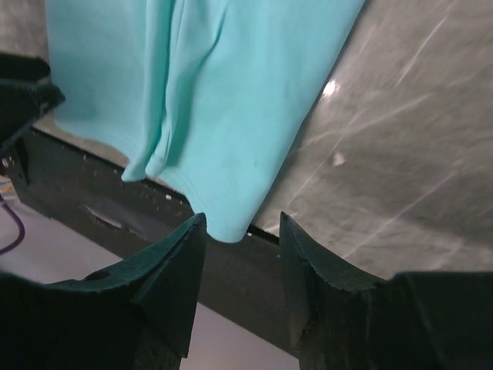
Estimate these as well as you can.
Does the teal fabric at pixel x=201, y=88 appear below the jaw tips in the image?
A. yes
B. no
B.
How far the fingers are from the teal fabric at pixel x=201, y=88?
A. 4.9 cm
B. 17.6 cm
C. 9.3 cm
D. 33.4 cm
C.
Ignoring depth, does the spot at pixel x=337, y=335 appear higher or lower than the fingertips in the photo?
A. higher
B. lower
B.
